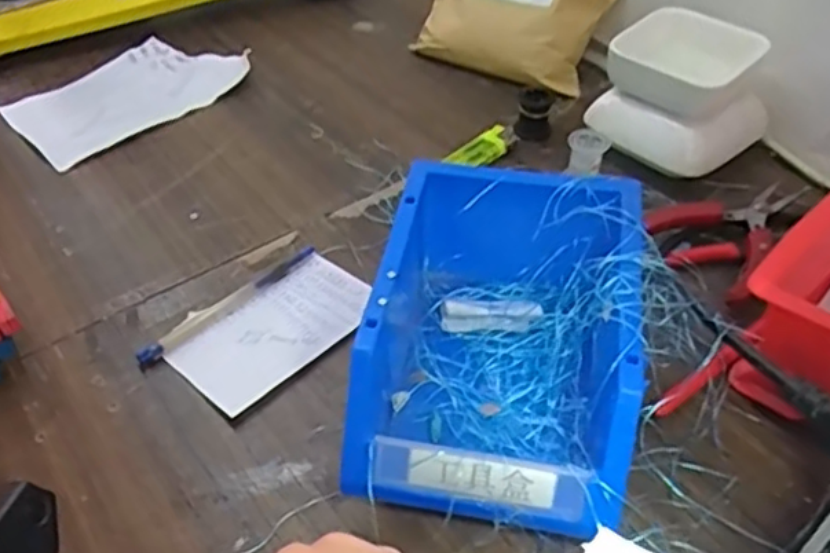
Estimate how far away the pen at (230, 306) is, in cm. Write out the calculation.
Edges: (138, 365), (313, 248)
Real size parallel to the image plane: about 13.0 cm
Size in pixels = sqrt((313 - 138)^2 + (365 - 248)^2) = 211 px
Focal length: about 770 px
Distance from the camera = focal length * real size / size in pixels = 770 * 13.0 / 211 = 47.4 cm
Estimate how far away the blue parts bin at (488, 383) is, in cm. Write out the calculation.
Edges: (493, 167), (493, 522)
Real size parallel to the image plane: about 17.8 cm
Size in pixels = 522 - 167 = 355 px
Distance from the camera = focal length * real size / size in pixels = 770 * 17.8 / 355 = 38.6 cm
